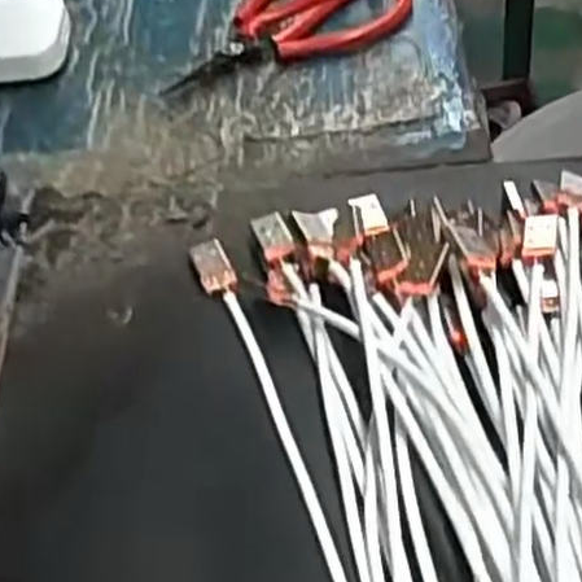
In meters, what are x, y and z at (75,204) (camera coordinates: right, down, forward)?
(-0.083, -0.034, 0.392)

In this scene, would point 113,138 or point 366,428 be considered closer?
point 366,428

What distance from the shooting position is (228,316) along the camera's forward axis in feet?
1.121

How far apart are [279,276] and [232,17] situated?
16.9cm

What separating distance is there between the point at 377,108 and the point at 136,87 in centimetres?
10.9

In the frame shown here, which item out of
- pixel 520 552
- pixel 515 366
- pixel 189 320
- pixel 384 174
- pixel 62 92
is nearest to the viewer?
pixel 520 552

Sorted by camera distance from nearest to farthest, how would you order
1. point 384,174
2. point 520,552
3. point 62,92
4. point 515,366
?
1. point 520,552
2. point 515,366
3. point 384,174
4. point 62,92

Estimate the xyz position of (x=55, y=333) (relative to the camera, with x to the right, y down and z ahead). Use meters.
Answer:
(-0.081, 0.015, 0.350)

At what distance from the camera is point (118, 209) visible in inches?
15.24

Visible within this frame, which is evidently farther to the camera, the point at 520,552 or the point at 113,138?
the point at 113,138

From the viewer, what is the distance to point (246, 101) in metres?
0.424

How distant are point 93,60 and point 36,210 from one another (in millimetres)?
97

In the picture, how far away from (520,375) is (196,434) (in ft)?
0.351

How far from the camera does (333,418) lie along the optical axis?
30.5cm

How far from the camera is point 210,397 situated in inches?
12.69

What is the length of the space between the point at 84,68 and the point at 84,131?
46 millimetres

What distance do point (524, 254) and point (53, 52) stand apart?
0.773ft

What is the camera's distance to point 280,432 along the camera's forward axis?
310 mm

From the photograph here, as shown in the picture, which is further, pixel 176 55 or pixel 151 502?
pixel 176 55

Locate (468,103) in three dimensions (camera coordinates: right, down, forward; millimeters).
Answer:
(76, -81, 407)

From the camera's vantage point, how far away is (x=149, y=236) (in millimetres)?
376

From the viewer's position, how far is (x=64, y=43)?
0.448m

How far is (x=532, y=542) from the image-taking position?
0.823 feet
